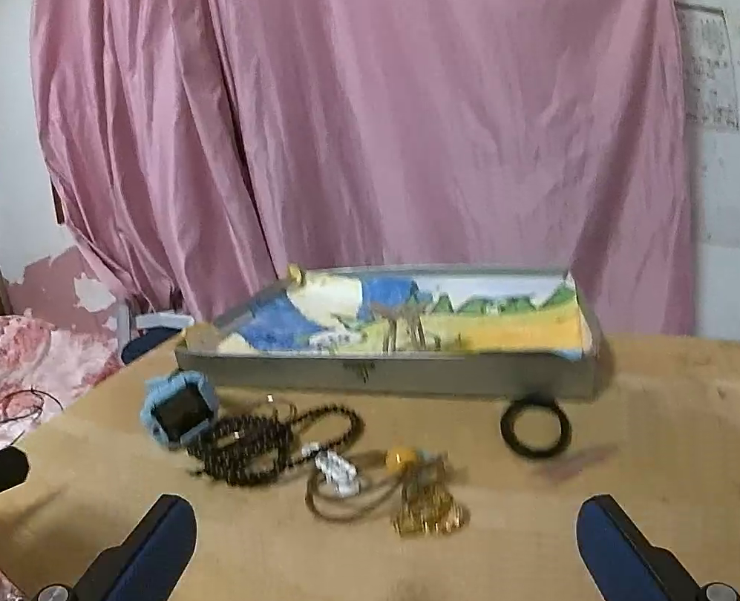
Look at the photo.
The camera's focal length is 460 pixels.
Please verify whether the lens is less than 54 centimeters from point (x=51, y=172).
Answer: No.
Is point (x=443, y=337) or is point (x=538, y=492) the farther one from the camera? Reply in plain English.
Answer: Point (x=443, y=337) is the farther one.
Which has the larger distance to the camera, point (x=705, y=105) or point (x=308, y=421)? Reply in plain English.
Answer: Point (x=705, y=105) is farther.
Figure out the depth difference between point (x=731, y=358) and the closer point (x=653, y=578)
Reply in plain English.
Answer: Point (x=731, y=358) is farther by 24.4 centimeters.
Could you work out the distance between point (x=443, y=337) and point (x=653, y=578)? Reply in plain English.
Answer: roughly 35.6 centimeters
